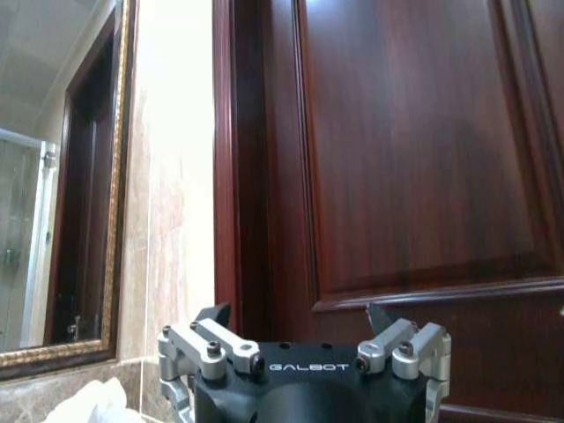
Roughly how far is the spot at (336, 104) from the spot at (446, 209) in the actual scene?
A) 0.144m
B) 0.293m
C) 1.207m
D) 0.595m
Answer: B
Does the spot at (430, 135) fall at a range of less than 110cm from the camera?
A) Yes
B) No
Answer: A
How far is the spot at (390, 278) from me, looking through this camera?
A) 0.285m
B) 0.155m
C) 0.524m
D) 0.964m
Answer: C
